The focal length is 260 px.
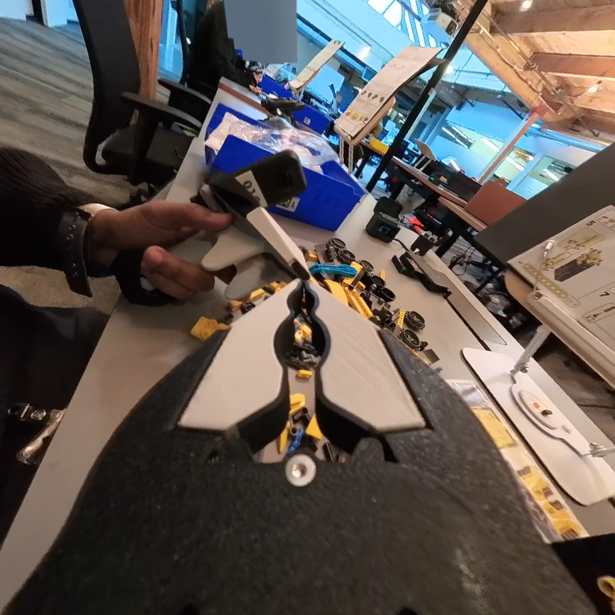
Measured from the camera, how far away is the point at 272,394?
72 millimetres

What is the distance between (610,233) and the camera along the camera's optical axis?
330 millimetres

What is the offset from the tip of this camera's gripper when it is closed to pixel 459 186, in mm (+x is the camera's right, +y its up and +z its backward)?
(1663, 1306, -2664)

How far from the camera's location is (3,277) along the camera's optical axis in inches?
36.25

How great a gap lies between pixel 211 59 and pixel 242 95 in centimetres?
34.7

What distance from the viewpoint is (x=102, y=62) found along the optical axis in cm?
78.5

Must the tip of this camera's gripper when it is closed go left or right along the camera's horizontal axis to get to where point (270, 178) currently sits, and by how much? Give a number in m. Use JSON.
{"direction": "left", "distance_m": 0.038}

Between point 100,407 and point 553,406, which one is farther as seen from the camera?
point 553,406

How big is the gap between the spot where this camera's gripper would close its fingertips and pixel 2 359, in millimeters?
284

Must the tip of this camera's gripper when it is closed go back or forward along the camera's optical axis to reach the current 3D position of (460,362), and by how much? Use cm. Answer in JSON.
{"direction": "forward", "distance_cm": 26.3}

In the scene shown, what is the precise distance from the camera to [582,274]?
1.079 ft

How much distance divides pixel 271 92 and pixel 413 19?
16.613ft

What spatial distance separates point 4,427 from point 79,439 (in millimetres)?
104

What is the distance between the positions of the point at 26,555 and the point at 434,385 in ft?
0.634

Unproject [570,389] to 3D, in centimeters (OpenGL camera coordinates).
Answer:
(243.5, -75.5, -239.0)

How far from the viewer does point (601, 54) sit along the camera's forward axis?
413.7 cm

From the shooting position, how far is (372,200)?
100.4cm

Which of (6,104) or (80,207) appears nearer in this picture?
(80,207)

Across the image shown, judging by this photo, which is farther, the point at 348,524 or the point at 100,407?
the point at 100,407

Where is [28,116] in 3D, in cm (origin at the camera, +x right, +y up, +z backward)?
(-184.8, 126.6, -171.0)

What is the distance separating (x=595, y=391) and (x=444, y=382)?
155.07 inches

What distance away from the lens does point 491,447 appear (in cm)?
6.0

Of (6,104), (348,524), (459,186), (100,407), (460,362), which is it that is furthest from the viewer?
(459,186)

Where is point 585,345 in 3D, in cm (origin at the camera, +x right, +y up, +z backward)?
(31.9, -4.4, -29.6)

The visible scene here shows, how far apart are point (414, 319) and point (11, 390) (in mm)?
472

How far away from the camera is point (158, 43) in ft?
4.543

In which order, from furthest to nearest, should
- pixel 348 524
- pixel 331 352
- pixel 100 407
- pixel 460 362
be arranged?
pixel 460 362 > pixel 100 407 > pixel 331 352 > pixel 348 524
